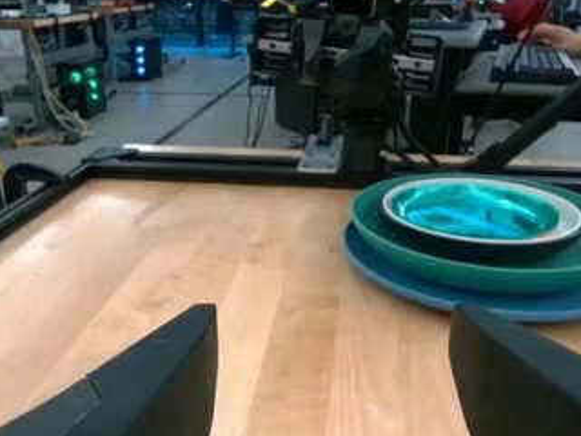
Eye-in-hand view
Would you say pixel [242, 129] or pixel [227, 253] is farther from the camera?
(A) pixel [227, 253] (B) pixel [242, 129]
B
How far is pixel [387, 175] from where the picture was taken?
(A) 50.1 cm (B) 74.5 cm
B
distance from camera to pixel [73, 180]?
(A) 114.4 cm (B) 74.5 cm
B
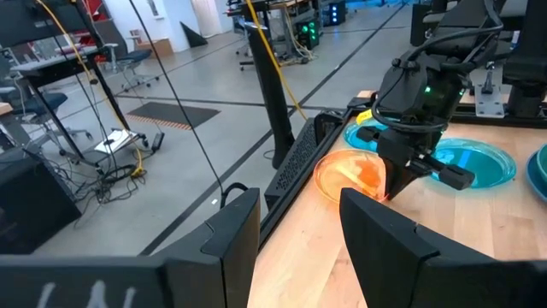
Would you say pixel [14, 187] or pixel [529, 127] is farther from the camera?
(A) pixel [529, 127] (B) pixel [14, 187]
B
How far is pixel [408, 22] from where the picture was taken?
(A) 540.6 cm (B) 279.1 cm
A
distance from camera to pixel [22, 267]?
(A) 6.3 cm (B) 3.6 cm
B
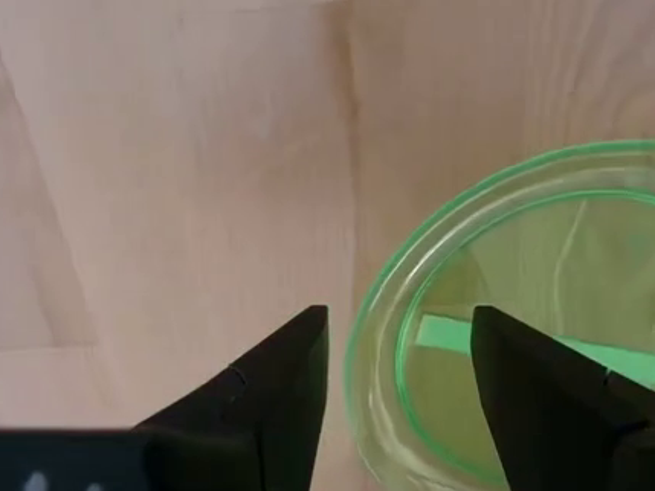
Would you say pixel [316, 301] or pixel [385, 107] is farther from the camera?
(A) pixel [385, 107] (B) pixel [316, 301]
B
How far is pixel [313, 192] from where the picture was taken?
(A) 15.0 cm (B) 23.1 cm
A
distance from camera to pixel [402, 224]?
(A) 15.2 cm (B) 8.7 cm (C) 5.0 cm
A
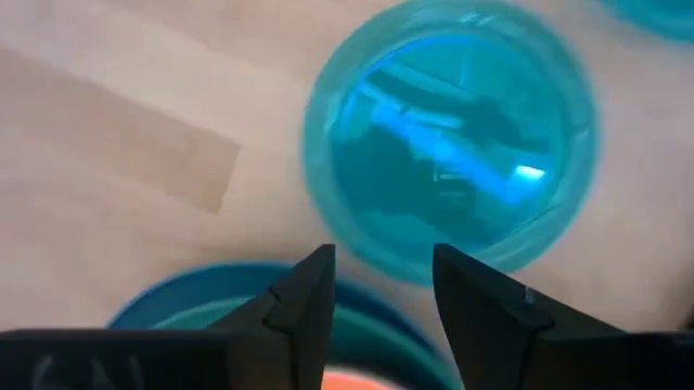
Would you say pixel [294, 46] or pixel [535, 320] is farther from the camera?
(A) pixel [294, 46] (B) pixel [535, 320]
A
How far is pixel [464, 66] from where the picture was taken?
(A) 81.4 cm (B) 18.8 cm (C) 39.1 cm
B
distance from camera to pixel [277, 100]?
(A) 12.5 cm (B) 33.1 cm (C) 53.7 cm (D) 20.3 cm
D
